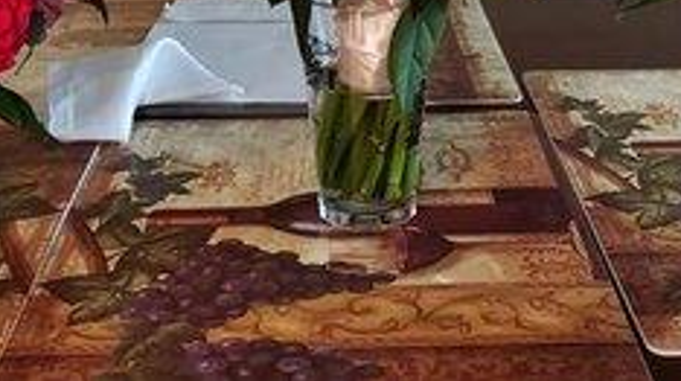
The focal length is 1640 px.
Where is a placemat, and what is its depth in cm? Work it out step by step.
Location: (449, 74)
Edge pixels: (36, 50), (513, 74)
Size in pixels = sqrt((513 - 36)**2 + (74 - 50)**2) = 478 px
Real size ~ 45.6 cm
Depth = focal length * real size / size in pixels = 1640 * 45.6 / 478 = 156.5 cm
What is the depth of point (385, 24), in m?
1.149
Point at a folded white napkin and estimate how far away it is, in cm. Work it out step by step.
Location: (178, 68)
Edge pixels: (48, 103), (292, 36)
Size in pixels = sqrt((292 - 48)**2 + (103 - 36)**2) = 253 px
Real size ~ 23.0 cm
Depth = focal length * real size / size in pixels = 1640 * 23.0 / 253 = 149.1 cm
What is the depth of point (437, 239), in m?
1.174
